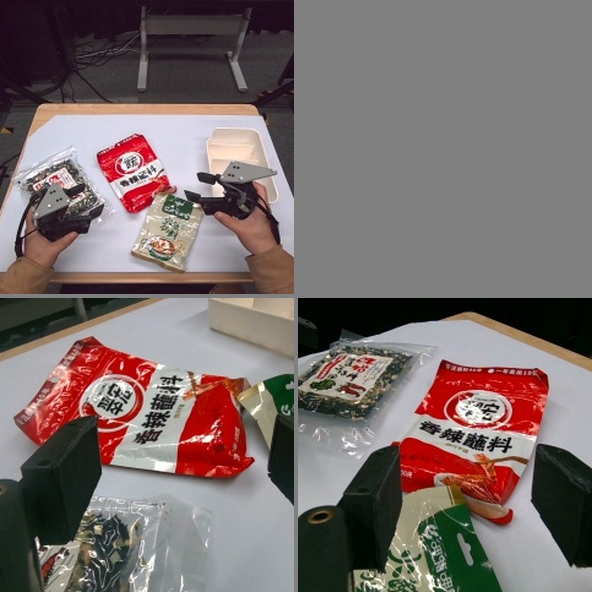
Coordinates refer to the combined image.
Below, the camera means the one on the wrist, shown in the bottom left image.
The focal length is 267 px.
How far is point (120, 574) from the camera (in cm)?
16.2
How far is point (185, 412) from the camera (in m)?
0.267
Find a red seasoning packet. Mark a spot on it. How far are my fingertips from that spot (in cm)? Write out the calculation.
Where the fingertips would meet: pixel (180, 433), depth: about 10.8 cm
Red seasoning packet: pixel (147, 414), depth: about 27.6 cm
Forward = object depth - fingertip depth = 27.6 - 10.8 = 16.8 cm
Right of the fingertips: about -2.7 cm
Down from the fingertips: about -2.7 cm
Straight-line distance = sqrt(forward^2 + right^2 + down^2) = sqrt(16.8^2 + (-2.7)^2 + (-2.7)^2) = 17.2 cm
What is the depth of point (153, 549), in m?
0.175
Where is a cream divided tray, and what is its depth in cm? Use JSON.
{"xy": [290, 340], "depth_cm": 33.7}
